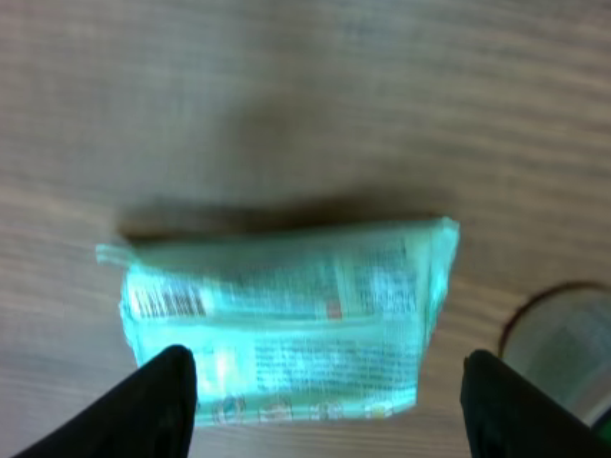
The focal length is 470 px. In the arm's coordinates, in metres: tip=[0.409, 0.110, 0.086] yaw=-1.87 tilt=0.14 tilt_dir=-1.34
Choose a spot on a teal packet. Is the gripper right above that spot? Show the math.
Teal packet: at (301, 309)
Spot straight below the gripper: (305, 210)
Offset right in the picture ≈ -0.004 m
Offset up in the picture ≈ -0.023 m
Picture right, in the arm's axes = (cos(yaw), sin(yaw)) = (cos(-1.87), sin(-1.87)) = (-0.295, -0.956)
Picture up, in the arm's axes = (-sin(yaw), cos(yaw)) = (0.956, -0.295)
Move = offset right × picture right + offset up × picture up = -0.004 × (-0.295, -0.956) + (-0.023) × (0.956, -0.295) = (-0.021, 0.011) m
New position = tip + move = (0.409, 0.110) + (-0.021, 0.011) = (0.388, 0.121) m
Length of the move = √((-0.021)² + 0.011²) = 0.024 m
Lined up (within 0.02 m)? 0.024 ≥ 0.02, so no
